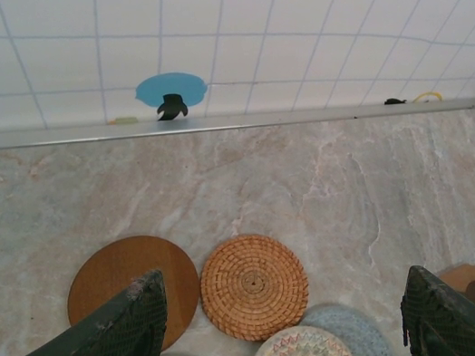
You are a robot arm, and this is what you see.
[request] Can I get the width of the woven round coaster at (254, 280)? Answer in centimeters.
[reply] 10.4
